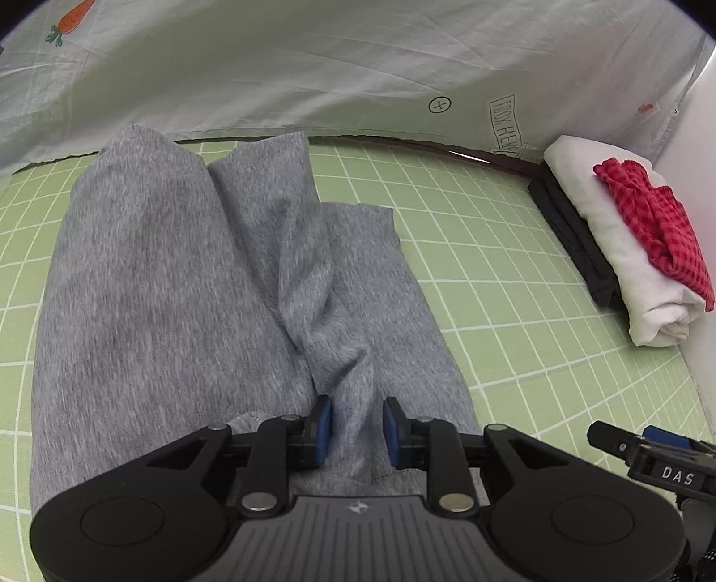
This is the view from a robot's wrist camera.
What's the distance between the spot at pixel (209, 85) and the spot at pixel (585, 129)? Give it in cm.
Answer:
53.3 cm
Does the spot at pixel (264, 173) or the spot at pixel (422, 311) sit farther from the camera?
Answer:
the spot at pixel (422, 311)
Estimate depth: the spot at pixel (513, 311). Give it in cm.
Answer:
27.7 cm
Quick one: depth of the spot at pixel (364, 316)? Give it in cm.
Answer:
20.4 cm
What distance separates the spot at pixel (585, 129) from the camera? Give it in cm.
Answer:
37.2 cm
